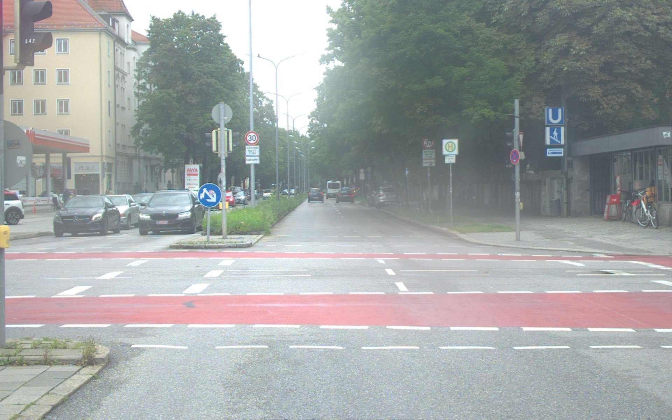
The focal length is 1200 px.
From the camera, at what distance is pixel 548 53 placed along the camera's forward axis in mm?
49065

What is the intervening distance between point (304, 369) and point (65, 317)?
5.01m

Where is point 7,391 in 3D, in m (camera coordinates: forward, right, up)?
(8.68, -2.36, -1.33)

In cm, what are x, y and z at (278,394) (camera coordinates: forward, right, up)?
(885, -41, -138)

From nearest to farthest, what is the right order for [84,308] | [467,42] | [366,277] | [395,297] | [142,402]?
[142,402]
[84,308]
[395,297]
[366,277]
[467,42]

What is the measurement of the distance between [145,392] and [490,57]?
3981 centimetres

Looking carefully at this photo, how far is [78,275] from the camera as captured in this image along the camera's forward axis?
20.6 metres

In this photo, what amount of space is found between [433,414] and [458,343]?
11.6ft

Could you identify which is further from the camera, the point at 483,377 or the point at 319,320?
the point at 319,320

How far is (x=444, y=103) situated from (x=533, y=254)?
20788 mm

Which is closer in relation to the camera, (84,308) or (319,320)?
(319,320)

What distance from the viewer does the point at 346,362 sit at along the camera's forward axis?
1049 cm

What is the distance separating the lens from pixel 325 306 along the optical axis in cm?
1501

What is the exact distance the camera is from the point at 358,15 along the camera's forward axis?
72851 mm

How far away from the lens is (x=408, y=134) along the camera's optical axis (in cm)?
5961

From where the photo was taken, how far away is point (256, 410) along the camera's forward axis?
821cm

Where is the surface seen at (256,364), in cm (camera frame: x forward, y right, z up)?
(1023, -66, -135)

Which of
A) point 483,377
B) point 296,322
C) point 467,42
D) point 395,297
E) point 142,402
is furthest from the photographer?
point 467,42

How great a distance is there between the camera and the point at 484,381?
955 centimetres

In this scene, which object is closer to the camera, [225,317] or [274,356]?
[274,356]

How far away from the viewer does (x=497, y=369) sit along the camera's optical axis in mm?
10156

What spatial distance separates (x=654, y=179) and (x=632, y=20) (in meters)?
9.39

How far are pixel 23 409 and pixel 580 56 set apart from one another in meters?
40.9
